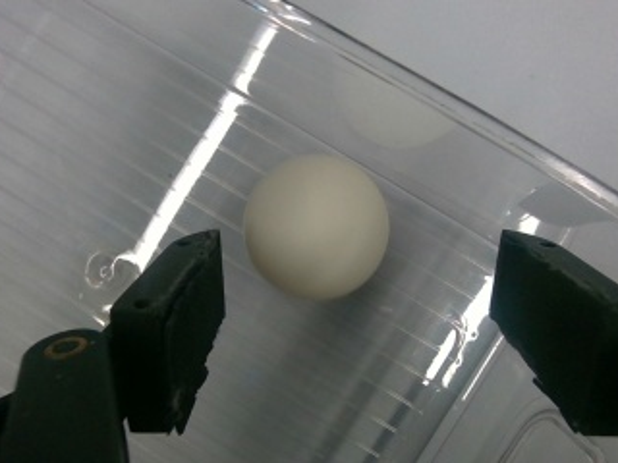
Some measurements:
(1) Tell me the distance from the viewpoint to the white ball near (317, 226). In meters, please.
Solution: Roughly 0.113 m.
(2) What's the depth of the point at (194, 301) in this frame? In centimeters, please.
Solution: Roughly 8.2 cm.
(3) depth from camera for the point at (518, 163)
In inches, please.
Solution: Roughly 5.6 in.
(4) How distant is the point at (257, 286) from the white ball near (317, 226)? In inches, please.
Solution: Roughly 1.9 in.
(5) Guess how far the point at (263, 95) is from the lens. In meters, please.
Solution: Roughly 0.150 m.
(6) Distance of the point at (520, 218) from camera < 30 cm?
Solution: Yes.
